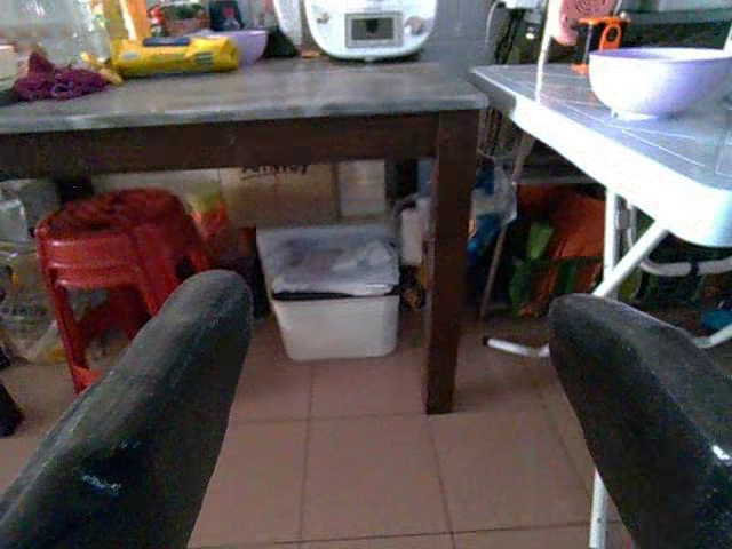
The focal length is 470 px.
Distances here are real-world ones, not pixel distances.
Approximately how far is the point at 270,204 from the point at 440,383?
0.63 meters

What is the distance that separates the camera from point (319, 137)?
0.69 meters

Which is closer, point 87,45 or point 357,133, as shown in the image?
point 357,133

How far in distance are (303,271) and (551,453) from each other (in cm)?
67.3

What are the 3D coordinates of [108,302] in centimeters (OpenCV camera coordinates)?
(-69.4, 7.3, 122.2)

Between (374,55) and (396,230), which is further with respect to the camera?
(396,230)

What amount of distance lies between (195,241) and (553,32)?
2.896ft

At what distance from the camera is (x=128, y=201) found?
1.01 meters

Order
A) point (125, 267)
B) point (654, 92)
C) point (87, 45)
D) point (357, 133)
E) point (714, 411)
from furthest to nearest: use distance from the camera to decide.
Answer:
1. point (87, 45)
2. point (125, 267)
3. point (357, 133)
4. point (654, 92)
5. point (714, 411)

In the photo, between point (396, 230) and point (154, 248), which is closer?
point (154, 248)

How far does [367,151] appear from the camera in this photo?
2.328 ft

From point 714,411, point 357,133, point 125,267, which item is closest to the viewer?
point 714,411

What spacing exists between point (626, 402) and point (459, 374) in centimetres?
112.4

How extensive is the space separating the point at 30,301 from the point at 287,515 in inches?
33.12

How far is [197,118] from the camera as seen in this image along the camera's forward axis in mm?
641

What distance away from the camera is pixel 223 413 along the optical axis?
0.281 feet

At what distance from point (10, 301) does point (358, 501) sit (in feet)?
3.23

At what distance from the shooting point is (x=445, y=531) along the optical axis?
83.8 centimetres

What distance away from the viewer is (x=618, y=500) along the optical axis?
0.08m

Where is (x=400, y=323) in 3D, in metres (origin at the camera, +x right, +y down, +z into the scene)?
(0.089, 0.139, 1.335)

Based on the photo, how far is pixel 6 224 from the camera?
121.4 cm

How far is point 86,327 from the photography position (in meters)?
1.12

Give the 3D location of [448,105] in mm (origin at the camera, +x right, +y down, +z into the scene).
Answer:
(113, -242, 661)
